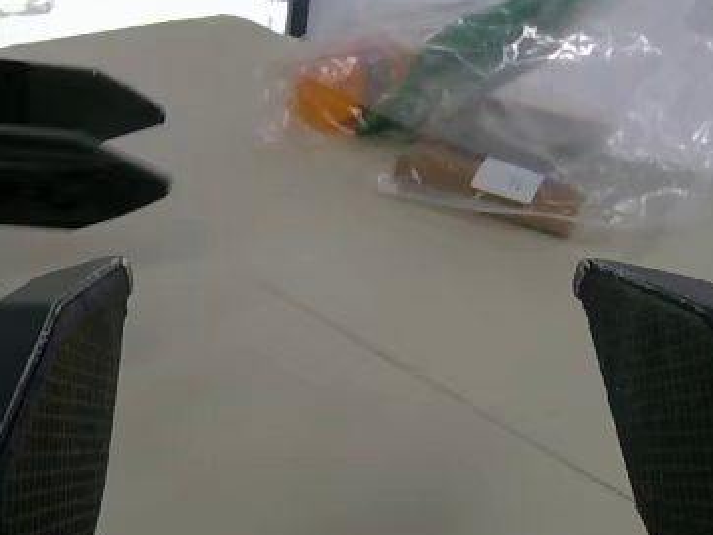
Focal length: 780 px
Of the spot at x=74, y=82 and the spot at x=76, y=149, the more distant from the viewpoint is the spot at x=74, y=82.
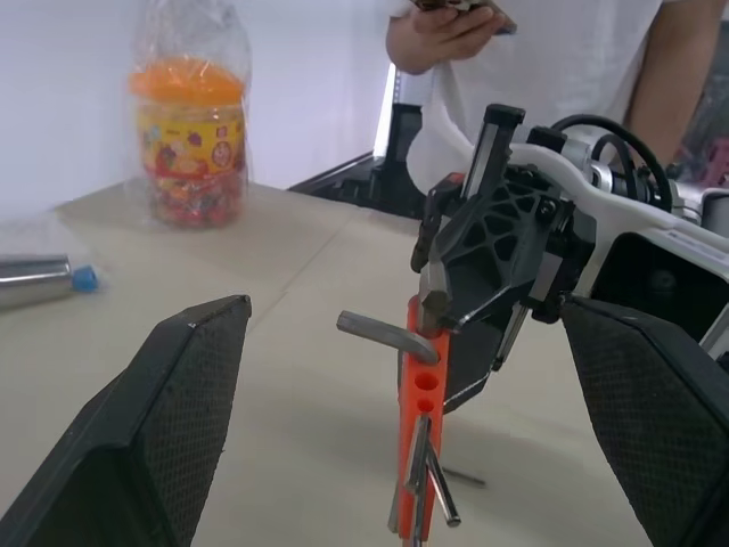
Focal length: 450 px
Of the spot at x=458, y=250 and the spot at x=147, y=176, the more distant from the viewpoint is the spot at x=147, y=176.
